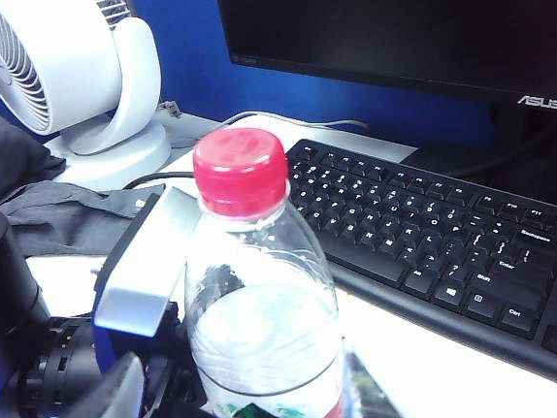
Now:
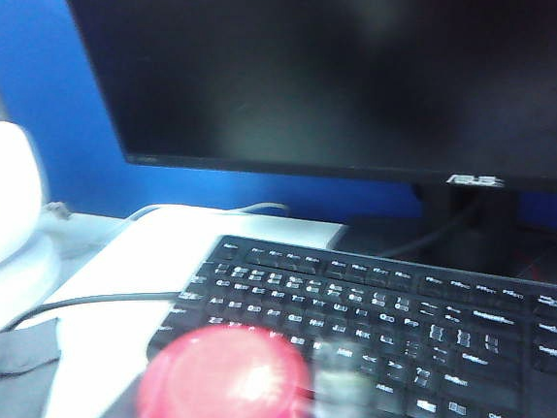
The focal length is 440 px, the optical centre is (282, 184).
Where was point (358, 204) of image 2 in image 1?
[437, 130]
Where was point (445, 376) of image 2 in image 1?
[478, 275]
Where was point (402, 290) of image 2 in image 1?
[458, 204]
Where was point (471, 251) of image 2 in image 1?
[534, 180]
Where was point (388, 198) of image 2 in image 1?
[468, 127]
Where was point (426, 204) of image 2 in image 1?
[499, 129]
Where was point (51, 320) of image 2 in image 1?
[160, 185]
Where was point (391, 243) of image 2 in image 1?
[460, 168]
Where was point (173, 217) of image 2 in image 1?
[265, 123]
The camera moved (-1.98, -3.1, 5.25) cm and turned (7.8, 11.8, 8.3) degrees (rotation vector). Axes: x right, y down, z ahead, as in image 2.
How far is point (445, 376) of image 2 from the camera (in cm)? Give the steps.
Same point in image 1: (478, 275)
Lens distortion: small
Without the rotation = (478, 275) rotated by (-7.8, -11.8, -8.3) degrees = (396, 309)
Parallax in y = 309 − 376 = -67 px
Pixels from centre = 309 − 184 = 125 px
Depth = (focal length × move down − pixels from centre × move ahead) / parallax = (440 × (-3.1) − 125 × 5.25) / (-67) = (-1364 − 656.25) / (-67) = -2020.25 / (-67) = 30.2 cm
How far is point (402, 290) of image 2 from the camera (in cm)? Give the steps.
Same point in image 1: (458, 204)
Lens distortion: small
Without the rotation = (458, 204) rotated by (-7.8, -11.8, -8.3) degrees = (366, 244)
Parallax in y = 244 − 290 = -46 px
Pixels from centre = 244 − 184 = 60 px
Depth = (focal length × move down − pixels from centre × move ahead) / parallax = (440 × (-3.1) − 60 × 5.25) / (-46) = (-1364 − 315) / (-46) = -1679 / (-46) = 36.5 cm
